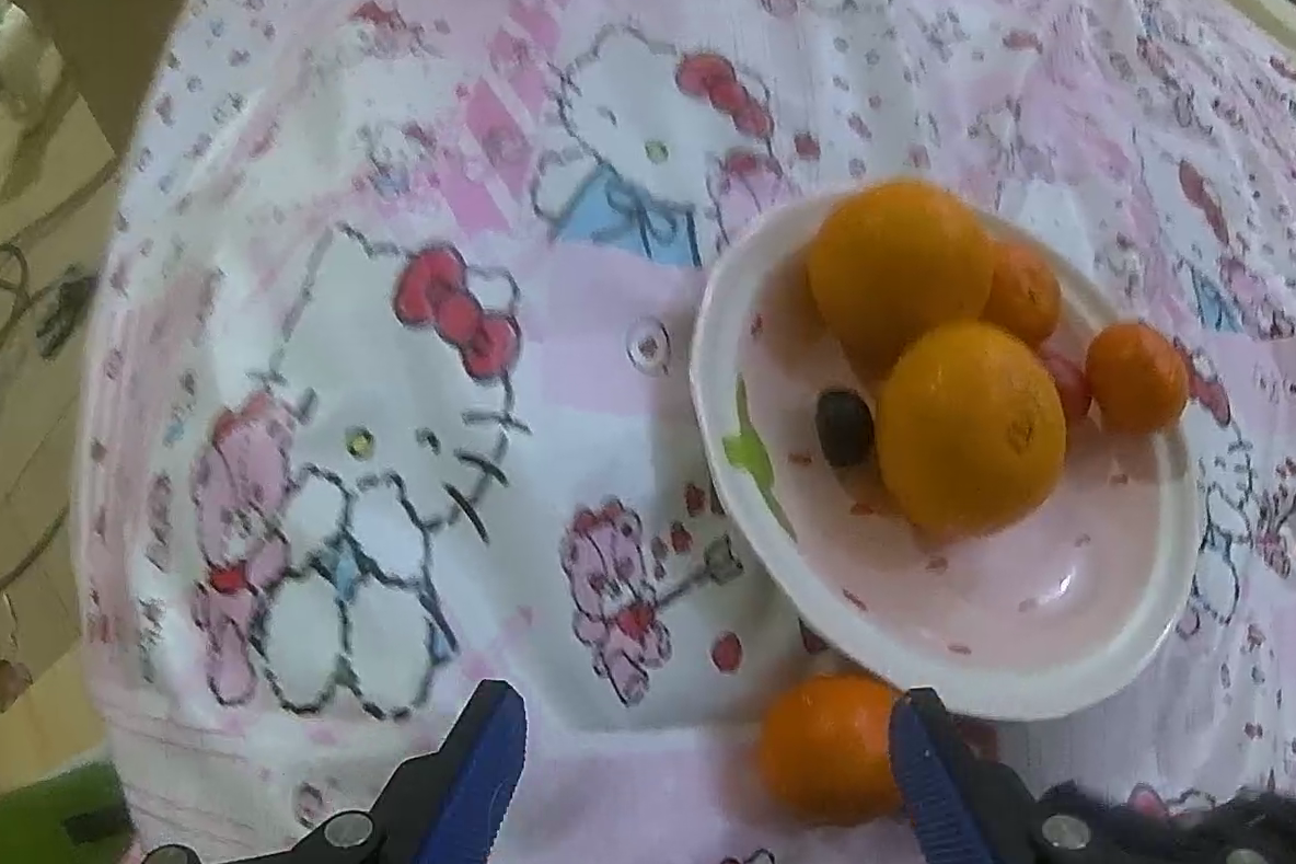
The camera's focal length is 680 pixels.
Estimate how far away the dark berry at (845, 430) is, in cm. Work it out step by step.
Physical span ≈ 2.4 cm
Edges: (845, 389), (845, 468)
Apparent span = 468 − 389 = 79 px
Depth = focal length × physical span / apparent span = 680 × 2.4 / 79 = 20.7 cm
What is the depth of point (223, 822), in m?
0.127
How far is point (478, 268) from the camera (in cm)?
18.3
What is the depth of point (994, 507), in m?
0.175
